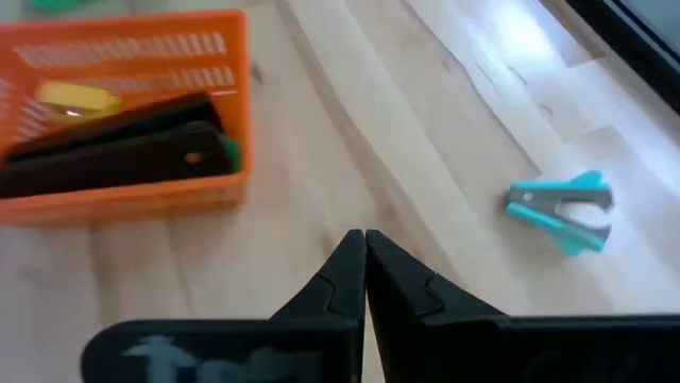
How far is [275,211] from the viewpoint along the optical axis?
8.23 inches

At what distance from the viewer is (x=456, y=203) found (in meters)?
0.216

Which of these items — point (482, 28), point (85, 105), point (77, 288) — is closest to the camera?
point (77, 288)

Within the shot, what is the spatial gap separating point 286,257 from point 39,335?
0.130 m

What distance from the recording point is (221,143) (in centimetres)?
17.6

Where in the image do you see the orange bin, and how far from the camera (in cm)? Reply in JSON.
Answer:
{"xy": [129, 192], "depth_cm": 15.2}

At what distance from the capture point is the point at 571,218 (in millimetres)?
196

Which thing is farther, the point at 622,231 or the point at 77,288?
the point at 622,231

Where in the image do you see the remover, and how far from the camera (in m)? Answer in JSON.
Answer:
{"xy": [540, 200], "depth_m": 0.205}

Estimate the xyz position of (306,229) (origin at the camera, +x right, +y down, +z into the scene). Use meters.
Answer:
(-0.019, 0.023, 0.205)

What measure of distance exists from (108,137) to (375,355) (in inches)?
7.26

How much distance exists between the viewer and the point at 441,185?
0.221 meters

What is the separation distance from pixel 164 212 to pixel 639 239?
285mm

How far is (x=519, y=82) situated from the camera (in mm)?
259

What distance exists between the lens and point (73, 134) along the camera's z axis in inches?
7.51

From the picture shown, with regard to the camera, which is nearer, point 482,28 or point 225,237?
point 225,237

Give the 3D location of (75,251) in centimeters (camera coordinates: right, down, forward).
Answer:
(-14.8, 3.5, 19.4)

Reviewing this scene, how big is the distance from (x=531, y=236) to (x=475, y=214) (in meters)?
0.035

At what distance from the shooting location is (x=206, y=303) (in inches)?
7.31
